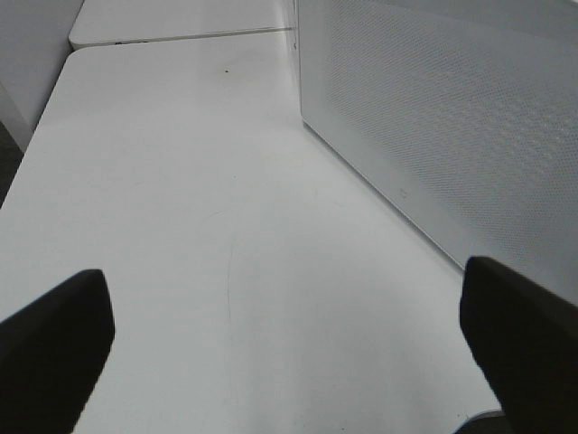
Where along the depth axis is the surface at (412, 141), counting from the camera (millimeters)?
379 millimeters
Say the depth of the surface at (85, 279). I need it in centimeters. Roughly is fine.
11 centimeters
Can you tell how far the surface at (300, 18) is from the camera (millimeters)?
448 millimeters
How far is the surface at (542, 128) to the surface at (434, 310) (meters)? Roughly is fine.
0.18 meters
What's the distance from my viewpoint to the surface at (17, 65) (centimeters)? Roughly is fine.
56 centimeters
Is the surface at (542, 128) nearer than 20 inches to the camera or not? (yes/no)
yes
